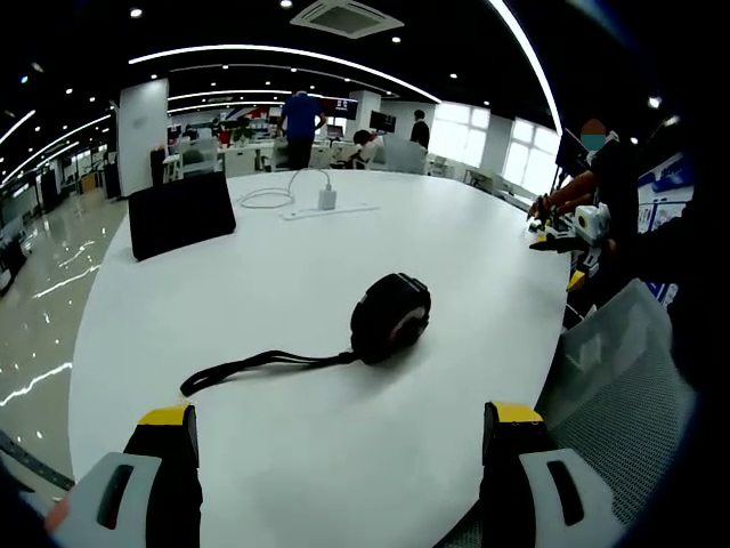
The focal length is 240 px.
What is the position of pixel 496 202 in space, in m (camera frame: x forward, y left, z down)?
(1.404, -1.021, -0.619)

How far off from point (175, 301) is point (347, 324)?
247mm

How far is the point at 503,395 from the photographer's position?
0.759ft

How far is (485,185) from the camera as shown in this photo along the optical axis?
162.47 inches

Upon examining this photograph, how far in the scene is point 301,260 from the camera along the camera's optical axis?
0.402m

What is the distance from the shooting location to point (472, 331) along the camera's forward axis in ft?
1.036

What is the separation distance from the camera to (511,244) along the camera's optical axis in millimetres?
688

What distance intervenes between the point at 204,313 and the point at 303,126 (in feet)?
10.477

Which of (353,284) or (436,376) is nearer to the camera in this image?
(436,376)

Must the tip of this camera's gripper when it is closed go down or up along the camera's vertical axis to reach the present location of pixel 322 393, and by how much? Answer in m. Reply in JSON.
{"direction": "down", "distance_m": 0.041}

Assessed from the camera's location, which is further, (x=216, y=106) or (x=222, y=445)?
(x=216, y=106)

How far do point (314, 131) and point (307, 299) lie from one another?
324.5cm

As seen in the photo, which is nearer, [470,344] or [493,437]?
[493,437]

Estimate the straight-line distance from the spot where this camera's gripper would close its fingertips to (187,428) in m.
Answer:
0.083

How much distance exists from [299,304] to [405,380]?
6.53 inches

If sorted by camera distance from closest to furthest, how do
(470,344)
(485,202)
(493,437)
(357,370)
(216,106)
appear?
(493,437) → (357,370) → (470,344) → (485,202) → (216,106)

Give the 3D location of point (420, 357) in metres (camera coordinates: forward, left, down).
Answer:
(0.270, -0.081, 0.079)

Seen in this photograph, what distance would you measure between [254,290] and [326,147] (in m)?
3.576

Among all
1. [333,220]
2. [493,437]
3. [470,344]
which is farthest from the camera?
[333,220]

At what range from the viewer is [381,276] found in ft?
1.296

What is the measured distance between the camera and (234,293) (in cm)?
31.2

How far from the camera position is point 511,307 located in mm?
381

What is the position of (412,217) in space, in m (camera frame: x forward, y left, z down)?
(0.684, -0.181, -0.218)

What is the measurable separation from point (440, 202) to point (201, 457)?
1.096 m

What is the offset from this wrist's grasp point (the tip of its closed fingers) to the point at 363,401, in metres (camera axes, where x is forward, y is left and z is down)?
(0.103, -0.008, 0.049)

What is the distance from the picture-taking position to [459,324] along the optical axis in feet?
1.067

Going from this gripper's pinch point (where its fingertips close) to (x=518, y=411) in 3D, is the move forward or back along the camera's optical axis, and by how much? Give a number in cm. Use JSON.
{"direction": "back", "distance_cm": 3.9}
